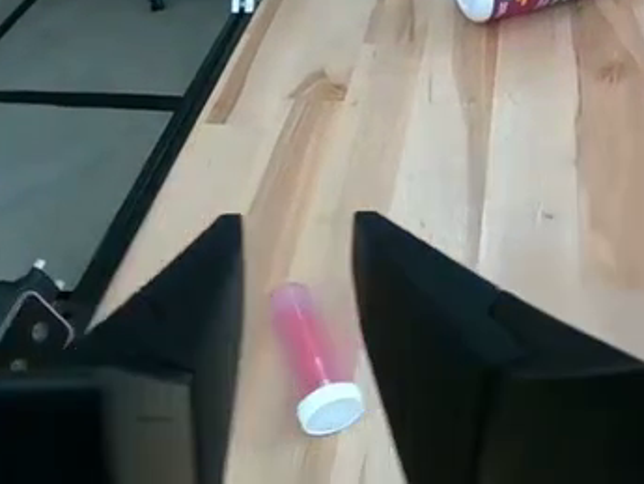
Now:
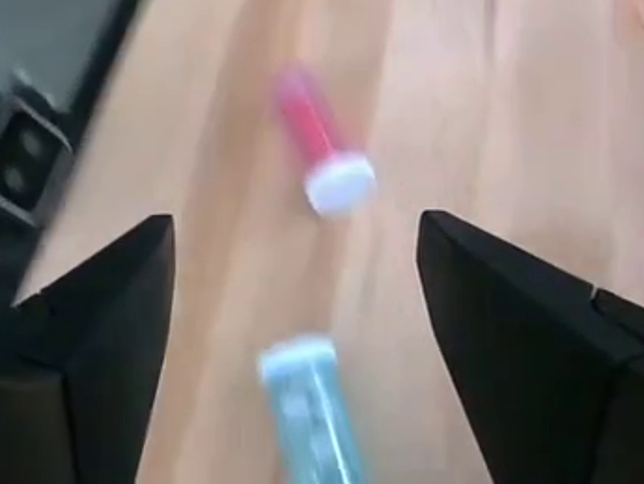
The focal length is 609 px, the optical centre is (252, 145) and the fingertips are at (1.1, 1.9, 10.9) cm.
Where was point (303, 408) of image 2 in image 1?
out of view
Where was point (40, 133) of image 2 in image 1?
[49, 322]
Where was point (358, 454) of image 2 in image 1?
out of view
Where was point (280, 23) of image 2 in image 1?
[282, 236]
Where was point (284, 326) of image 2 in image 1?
out of view
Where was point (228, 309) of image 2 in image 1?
out of view
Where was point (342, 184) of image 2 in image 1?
[332, 410]
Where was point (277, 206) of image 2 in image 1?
[266, 426]
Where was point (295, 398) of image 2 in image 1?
out of view
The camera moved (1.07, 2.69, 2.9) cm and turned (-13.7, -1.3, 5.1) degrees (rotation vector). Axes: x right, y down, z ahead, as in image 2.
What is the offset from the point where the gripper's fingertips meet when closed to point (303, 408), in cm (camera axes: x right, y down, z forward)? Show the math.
Same point in image 1: out of view, so can't triangulate
Depth ≈ 20.6 cm
Right of the camera = (x - centre x) * depth / focal length = (303 - 252) * 20.6 / 609 = 1.7 cm
Down from the camera = (y - centre y) * depth / focal length = (408 - 145) * 20.6 / 609 = 8.9 cm
Offset = (right, down, depth) - fingertips = (1.7, 8.9, 20.6) - (1.1, 1.9, 10.9) = (0.6, 7.0, 9.7) cm
Is that point where the fingertips would close? no
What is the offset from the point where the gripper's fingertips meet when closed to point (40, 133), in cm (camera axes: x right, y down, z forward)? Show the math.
Same point in image 1: (49, 322)
Lens distortion: small
With the camera's turn undone = (49, 322) rotated by (13.7, 1.3, -5.1) degrees = (82, 187)
Parallax in y = 187 - 133 = 54 px
Pixels from centre = 187 - 145 = 42 px
Depth = (focal length * move down - pixels from centre * move ahead) / parallax = (609 * 2.69 - 42 * 2.9) / 54 = (1638.21 - 121.8) / 54 = 1516.41 / 54 = 28.1 cm
Right of the camera = (x - centre x) * depth / focal length = (40 - 252) * 28.1 / 609 = -9.8 cm
Down from the camera = (y - centre y) * depth / focal length = (133 - 145) * 28.1 / 609 = -0.6 cm
Offset = (right, down, depth) - fingertips = (-9.8, -0.6, 28.1) - (1.1, 1.9, 10.9) = (-10.9, -2.5, 17.2) cm
Is that point where the fingertips would close? no
